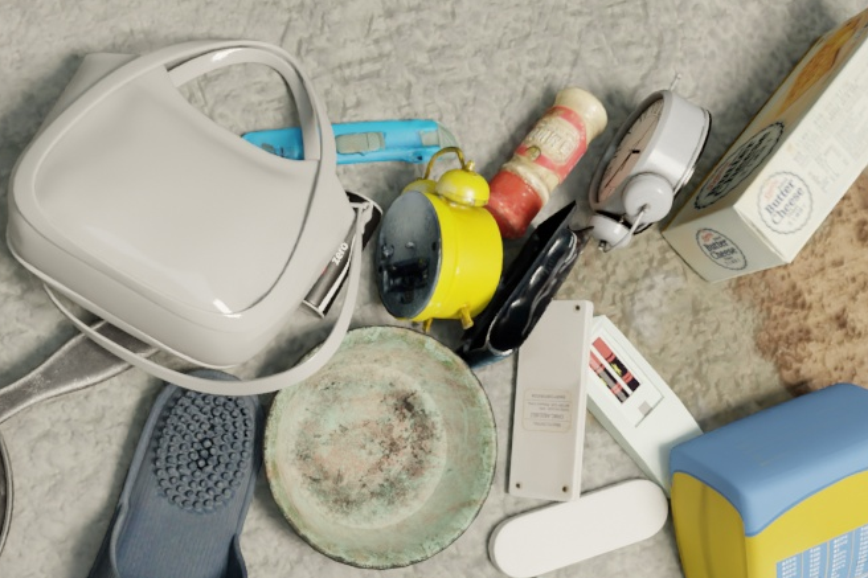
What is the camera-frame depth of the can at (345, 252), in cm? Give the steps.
Opposite edges: (366, 197), (319, 317)
Actual span parallel to the image plane ≈ 8.4 cm
Apparent span = sqrt((366 - 319)^2 + (317 - 197)^2) = 129 px
Focal length ≈ 1210 px
Distance from the camera = focal length * actual span / apparent span = 1210 * 8.4 / 129 = 78.8 cm
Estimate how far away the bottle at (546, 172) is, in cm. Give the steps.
Opposite edges: (593, 94), (496, 222)
Actual span parallel to the image plane ≈ 10.9 cm
Apparent span = sqrt((593 - 496)^2 + (222 - 94)^2) = 161 px
Distance from the camera = focal length * actual span / apparent span = 1210 * 10.9 / 161 = 81.9 cm
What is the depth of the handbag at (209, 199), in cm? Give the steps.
Opposite edges: (7, 210), (373, 210)
Actual span parallel to the image plane ≈ 22.3 cm
Apparent span = 373 - 7 = 366 px
Distance from the camera = focal length * actual span / apparent span = 1210 * 22.3 / 366 = 73.7 cm
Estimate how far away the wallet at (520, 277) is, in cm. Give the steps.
Opposite edges: (579, 204), (471, 367)
Actual span parallel to the image plane ≈ 12.8 cm
Apparent span = sqrt((579 - 471)^2 + (367 - 204)^2) = 196 px
Distance from the camera = focal length * actual span / apparent span = 1210 * 12.8 / 196 = 79.0 cm
